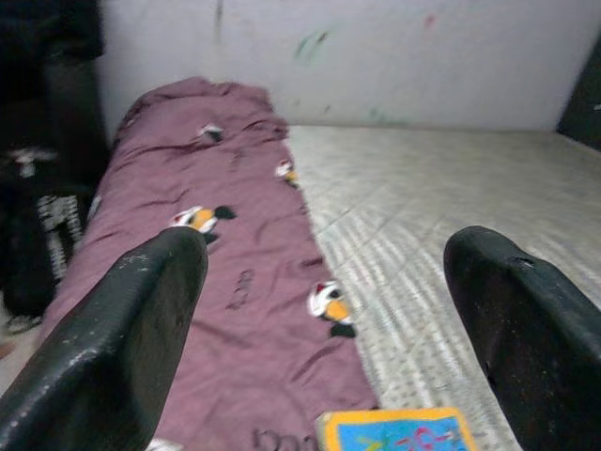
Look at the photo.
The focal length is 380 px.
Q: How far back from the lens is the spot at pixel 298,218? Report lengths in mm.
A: 810 mm.
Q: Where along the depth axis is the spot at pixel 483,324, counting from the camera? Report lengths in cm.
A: 8.4 cm.
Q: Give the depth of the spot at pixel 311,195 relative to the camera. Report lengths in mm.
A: 934 mm.
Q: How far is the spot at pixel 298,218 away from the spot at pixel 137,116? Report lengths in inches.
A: 26.0 in.
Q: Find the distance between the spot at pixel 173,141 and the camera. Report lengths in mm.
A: 1005 mm.
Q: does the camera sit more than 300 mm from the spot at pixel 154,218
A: Yes.
